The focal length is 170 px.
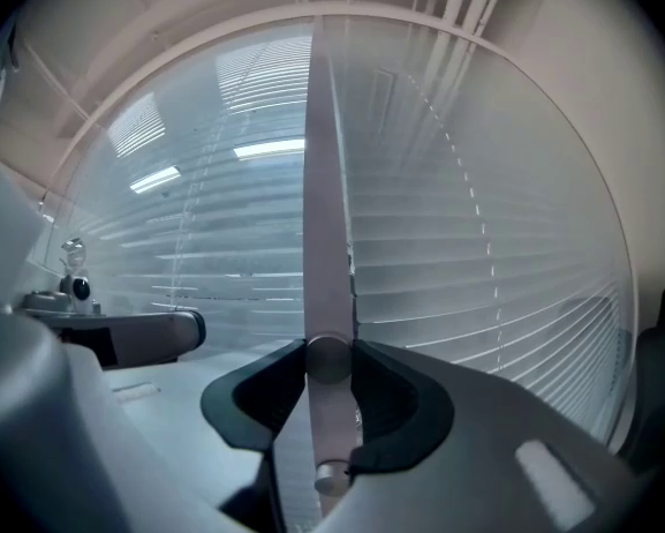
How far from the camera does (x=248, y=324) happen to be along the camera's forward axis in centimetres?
14.7

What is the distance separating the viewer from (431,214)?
15.8 centimetres

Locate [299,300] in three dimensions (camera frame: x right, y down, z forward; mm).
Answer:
(-29, 30, 150)

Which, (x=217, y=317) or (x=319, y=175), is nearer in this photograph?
(x=319, y=175)

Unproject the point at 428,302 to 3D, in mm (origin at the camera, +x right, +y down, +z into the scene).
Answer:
(84, 33, 142)

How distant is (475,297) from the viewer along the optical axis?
0.143m

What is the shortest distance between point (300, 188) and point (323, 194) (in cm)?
6.7

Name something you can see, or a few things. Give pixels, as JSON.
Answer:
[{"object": "pale upright tilt wand", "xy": [344, 182]}]

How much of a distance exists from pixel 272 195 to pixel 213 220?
73 millimetres

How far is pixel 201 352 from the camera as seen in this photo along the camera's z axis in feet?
0.465

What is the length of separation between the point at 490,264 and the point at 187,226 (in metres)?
0.341

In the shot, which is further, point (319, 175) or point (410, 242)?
point (410, 242)

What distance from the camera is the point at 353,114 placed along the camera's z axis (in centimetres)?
18.3

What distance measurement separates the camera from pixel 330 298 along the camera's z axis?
107mm

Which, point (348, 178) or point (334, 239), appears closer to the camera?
point (334, 239)

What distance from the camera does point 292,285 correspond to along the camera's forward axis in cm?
15.2

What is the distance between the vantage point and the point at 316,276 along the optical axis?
10.8cm

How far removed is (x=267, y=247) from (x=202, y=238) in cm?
8.2
